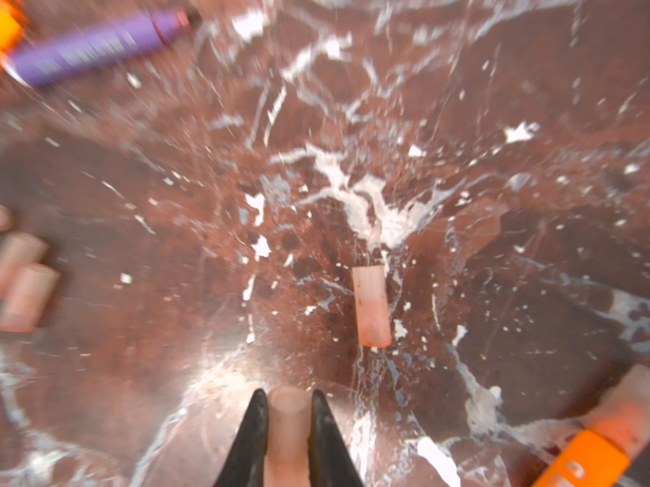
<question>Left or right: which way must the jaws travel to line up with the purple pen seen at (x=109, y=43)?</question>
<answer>left</answer>
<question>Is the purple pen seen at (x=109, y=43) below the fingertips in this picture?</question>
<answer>no</answer>
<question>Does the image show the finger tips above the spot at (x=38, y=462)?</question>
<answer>yes</answer>
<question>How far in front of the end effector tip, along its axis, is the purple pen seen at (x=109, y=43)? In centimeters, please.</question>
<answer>about 13.5 centimeters</answer>
